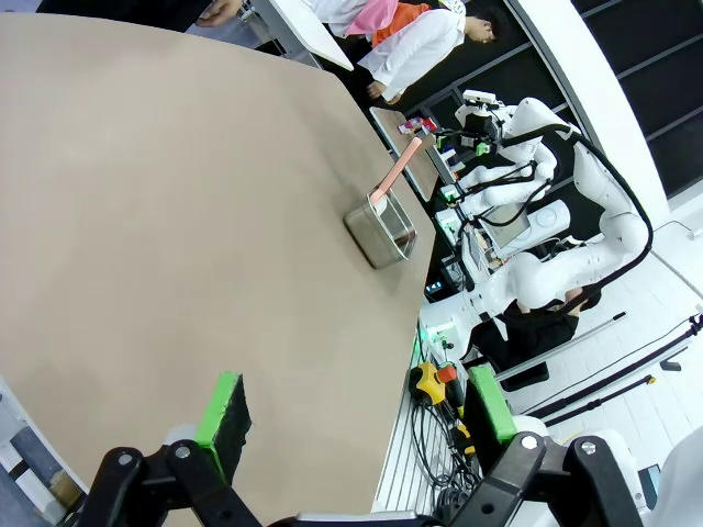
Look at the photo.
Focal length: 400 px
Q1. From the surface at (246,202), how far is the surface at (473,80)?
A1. Approximately 446.8 centimeters.

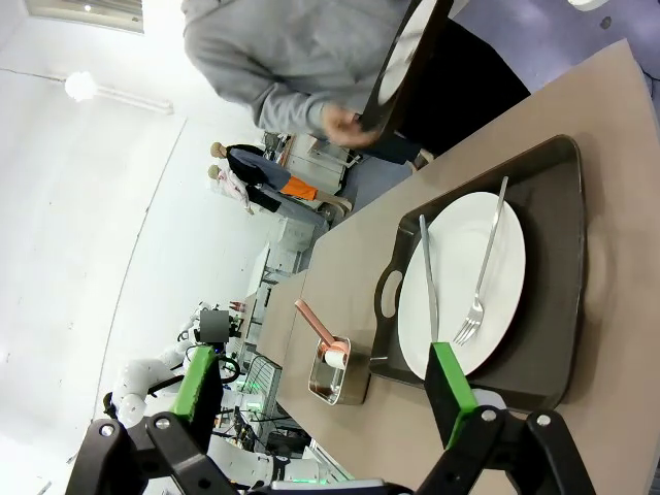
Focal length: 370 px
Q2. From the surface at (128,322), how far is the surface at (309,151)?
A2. Approximately 311.9 centimeters.

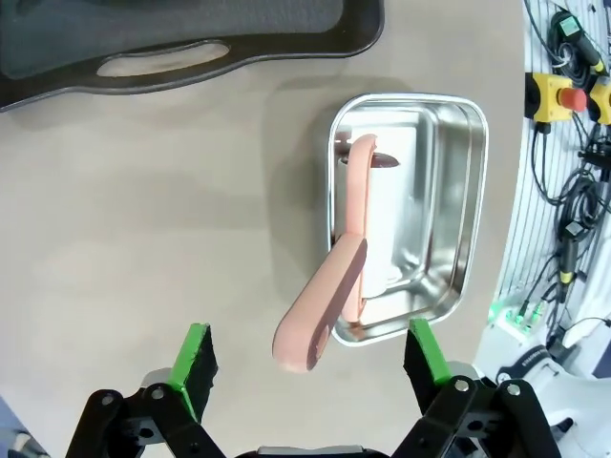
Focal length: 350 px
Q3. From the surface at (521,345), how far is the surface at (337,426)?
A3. Approximately 41.6 centimeters.

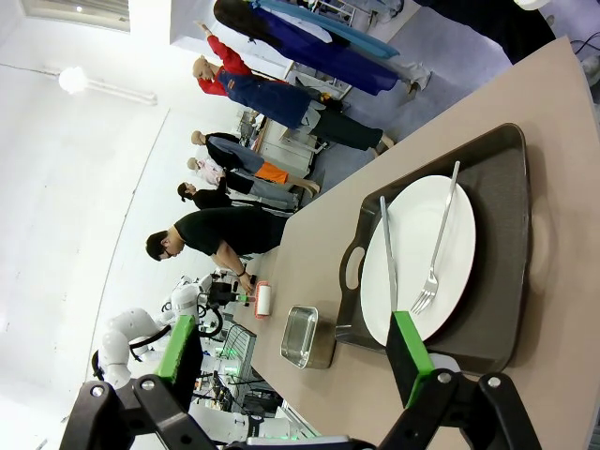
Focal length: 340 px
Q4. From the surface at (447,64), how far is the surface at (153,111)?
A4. Approximately 419.4 centimeters.

